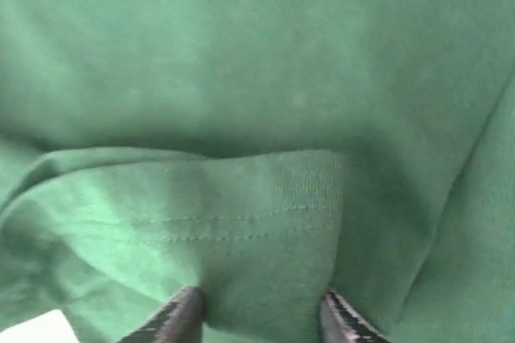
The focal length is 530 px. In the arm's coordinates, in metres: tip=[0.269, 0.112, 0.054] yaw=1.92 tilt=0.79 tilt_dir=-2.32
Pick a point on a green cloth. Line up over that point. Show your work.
Green cloth: pixel (264, 101)
Where the gripper would land: (255, 298)
Error right in the picture ≈ -0.015 m
Error up in the picture ≈ 0.055 m
Picture right, in the arm's axes = (cos(yaw), sin(yaw)) = (cos(1.92), sin(1.92)) = (-0.342, 0.940)
Picture up, in the arm's axes = (-sin(yaw), cos(yaw)) = (-0.940, -0.342)
Move = error right × picture right + error up × picture up = -0.015 × (-0.342, 0.940) + 0.055 × (-0.940, -0.342) = (-0.047, -0.033) m
Goal = tip + move = (0.269, 0.112) + (-0.047, -0.033) = (0.222, 0.079) m
Distance to move = √((-0.047)² + (-0.033)²) = 0.057 m
Already lined up (within 0.02 m)? 0.057 ≥ 0.02, so no
